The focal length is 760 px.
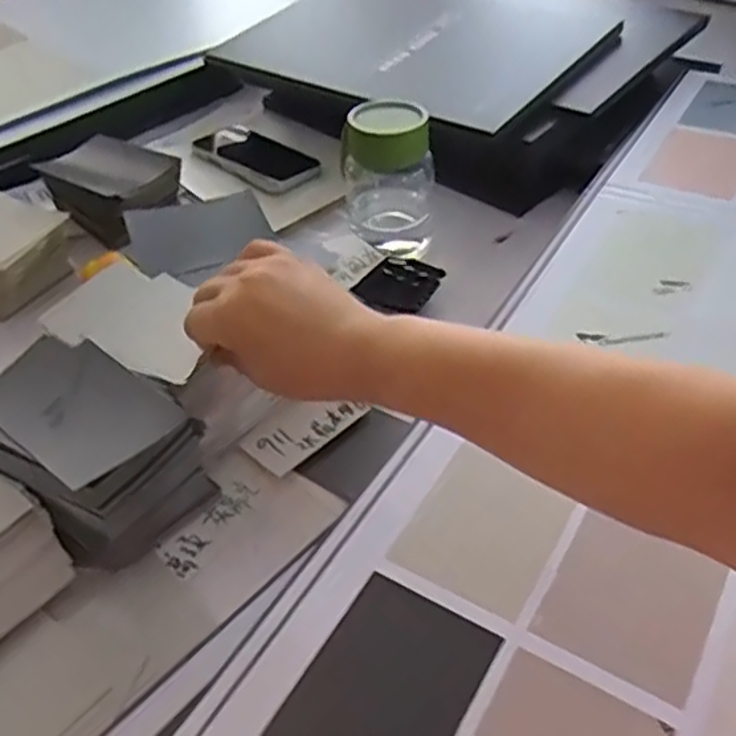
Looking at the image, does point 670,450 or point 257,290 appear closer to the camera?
point 670,450

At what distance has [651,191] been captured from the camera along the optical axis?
669 millimetres

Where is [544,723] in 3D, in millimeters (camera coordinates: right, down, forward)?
(84, 168, 362)

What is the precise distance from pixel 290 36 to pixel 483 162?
82.2 centimetres

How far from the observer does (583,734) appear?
0.358 m

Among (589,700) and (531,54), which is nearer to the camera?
(589,700)

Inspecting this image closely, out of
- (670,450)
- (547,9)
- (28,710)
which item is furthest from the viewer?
(547,9)

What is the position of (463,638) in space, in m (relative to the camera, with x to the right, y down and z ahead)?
(0.050, 0.140, 0.395)

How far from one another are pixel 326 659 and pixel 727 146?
61.5cm

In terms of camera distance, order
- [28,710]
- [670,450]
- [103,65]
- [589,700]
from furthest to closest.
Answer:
[103,65]
[28,710]
[589,700]
[670,450]

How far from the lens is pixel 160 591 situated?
461 mm

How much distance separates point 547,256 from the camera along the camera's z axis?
706mm

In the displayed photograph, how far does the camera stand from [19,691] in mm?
415

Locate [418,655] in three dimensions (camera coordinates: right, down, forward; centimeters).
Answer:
(2.6, 14.6, 38.8)

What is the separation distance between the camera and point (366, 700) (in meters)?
0.372

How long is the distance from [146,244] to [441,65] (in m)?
0.809

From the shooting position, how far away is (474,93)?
1260mm

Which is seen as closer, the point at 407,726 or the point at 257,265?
the point at 407,726

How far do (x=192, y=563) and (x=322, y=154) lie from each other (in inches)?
21.62

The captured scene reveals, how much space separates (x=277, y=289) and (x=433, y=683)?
0.719 ft

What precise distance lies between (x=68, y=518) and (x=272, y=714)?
0.176 metres

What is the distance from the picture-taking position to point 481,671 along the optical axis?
0.380m

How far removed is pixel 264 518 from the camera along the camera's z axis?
497 mm
